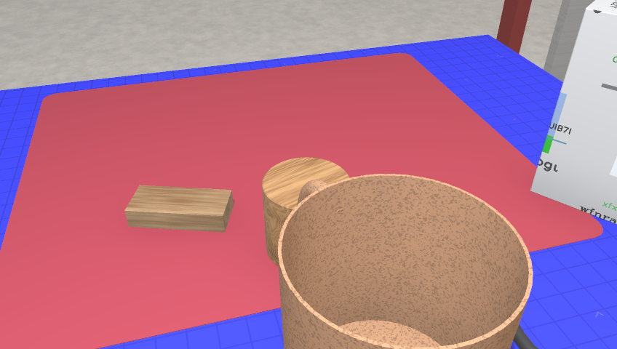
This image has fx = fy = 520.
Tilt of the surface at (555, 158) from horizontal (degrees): 90
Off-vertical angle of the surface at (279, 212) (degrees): 0
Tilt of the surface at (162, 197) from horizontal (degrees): 0
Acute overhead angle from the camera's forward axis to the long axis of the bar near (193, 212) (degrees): 85
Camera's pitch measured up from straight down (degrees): 55
